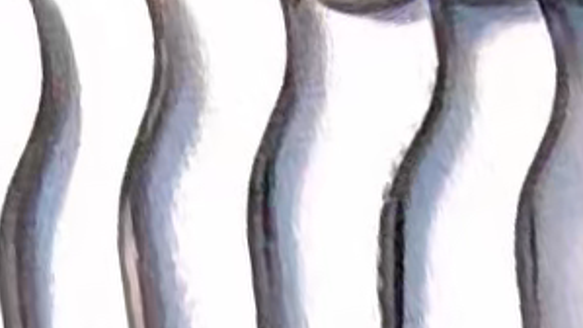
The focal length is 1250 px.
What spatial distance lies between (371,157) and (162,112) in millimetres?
108

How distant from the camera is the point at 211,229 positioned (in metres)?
0.606

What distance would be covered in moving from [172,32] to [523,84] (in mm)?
187

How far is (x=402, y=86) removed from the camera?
652mm

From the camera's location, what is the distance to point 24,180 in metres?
0.603

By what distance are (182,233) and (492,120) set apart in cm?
17.6

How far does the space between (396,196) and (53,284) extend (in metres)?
0.174

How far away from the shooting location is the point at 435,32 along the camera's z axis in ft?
2.189

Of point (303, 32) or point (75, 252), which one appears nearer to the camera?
point (75, 252)

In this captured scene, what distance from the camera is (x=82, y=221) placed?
1.960 ft

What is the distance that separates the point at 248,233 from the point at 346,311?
60 millimetres

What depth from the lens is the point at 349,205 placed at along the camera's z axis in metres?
0.622

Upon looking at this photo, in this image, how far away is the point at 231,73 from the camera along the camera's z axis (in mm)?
649

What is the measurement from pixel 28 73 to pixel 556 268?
0.284 meters

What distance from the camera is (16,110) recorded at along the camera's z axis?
0.614 meters

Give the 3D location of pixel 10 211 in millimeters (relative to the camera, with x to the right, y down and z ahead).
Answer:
(-135, 23, 594)

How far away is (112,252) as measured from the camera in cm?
59.0

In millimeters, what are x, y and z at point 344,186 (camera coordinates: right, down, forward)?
(26, 11, 627)

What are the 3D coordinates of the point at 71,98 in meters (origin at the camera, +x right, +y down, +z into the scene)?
(-0.112, -0.033, 0.630)
